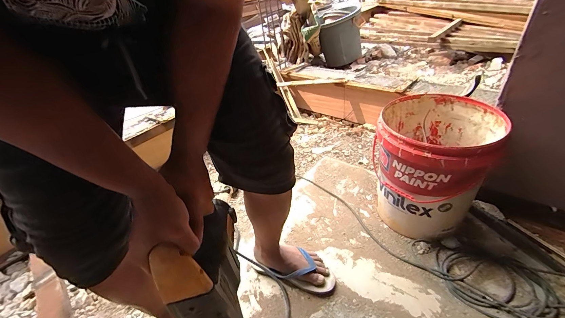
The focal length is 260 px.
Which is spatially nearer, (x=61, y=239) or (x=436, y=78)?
(x=61, y=239)

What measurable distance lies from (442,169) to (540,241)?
46.9 centimetres

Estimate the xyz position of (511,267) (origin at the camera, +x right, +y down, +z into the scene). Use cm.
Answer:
(64.9, 30.8, 73.1)

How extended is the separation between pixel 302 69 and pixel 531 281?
1583mm

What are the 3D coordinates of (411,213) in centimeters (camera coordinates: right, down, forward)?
(38.9, 16.6, 77.9)

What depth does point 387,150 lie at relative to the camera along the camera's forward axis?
0.732 m

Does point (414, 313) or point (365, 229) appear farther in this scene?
point (365, 229)

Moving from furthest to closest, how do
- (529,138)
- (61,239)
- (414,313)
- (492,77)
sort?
(492,77) > (529,138) > (414,313) > (61,239)

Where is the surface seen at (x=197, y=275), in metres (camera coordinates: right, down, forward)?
(-0.107, 0.147, 0.325)

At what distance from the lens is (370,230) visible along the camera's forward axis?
88.9 cm

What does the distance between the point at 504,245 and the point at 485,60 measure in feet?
4.576

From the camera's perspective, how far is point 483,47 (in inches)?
66.36

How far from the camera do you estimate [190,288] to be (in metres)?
0.319

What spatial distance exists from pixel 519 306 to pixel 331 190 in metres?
0.630

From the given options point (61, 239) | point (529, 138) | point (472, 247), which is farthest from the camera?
point (529, 138)

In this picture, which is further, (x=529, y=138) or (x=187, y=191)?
(x=529, y=138)

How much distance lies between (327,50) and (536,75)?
1578 millimetres

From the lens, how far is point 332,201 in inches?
40.24

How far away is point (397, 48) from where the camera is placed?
2164mm

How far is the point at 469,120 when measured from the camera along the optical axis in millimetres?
801

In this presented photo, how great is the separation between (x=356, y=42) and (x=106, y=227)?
7.072 feet

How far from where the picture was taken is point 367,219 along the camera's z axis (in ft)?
3.038

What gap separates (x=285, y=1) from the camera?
196.7 cm
